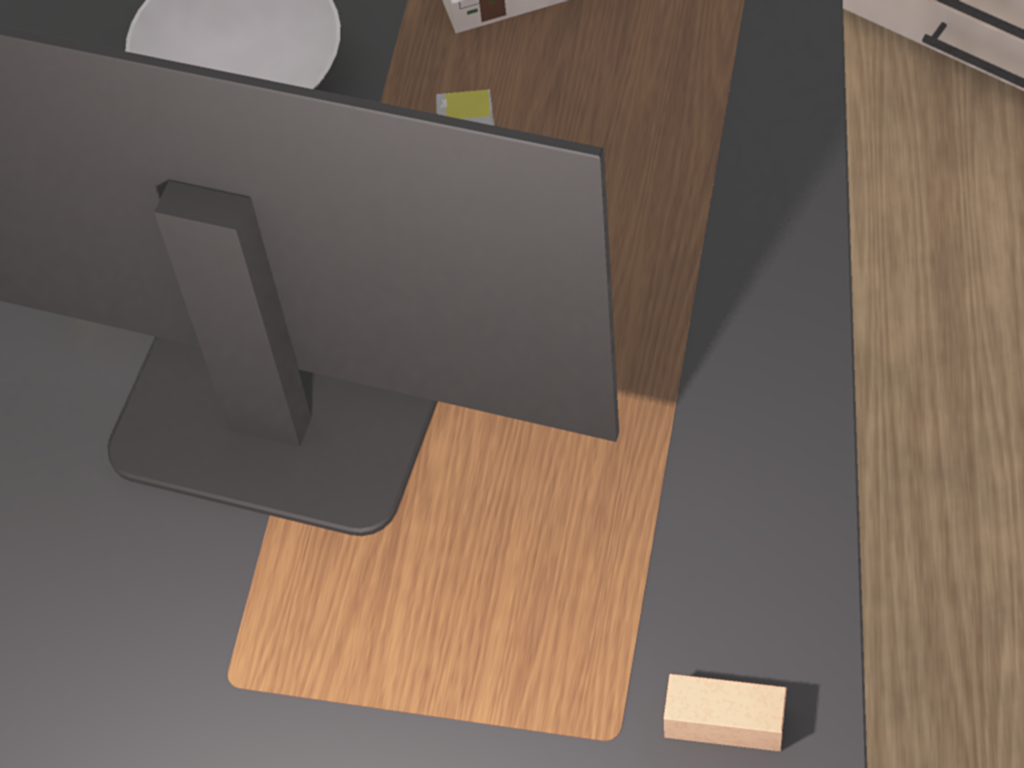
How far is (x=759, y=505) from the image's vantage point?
1.60m

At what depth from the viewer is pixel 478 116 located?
1.57 metres

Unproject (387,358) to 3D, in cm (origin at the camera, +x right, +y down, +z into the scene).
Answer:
(-8.5, -1.7, 154.8)

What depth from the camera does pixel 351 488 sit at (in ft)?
5.32

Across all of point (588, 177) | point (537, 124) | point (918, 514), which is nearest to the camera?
point (588, 177)

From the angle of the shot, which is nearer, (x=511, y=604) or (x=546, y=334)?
(x=546, y=334)

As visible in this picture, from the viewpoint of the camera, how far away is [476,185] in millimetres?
1340

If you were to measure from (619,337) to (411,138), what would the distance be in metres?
0.40

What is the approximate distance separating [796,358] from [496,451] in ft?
0.76

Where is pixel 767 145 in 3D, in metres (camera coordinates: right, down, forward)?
(0.198, -0.185, 1.768)

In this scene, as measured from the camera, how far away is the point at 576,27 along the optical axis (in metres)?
1.84

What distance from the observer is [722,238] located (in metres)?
1.73

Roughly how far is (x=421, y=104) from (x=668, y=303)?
0.27 meters

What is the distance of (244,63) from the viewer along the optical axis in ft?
6.04

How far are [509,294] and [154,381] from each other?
14.35 inches

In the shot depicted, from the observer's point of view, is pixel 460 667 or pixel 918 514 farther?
pixel 918 514

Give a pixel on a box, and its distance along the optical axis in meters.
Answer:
(724, 712), 1.489 meters

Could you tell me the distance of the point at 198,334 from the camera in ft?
5.06
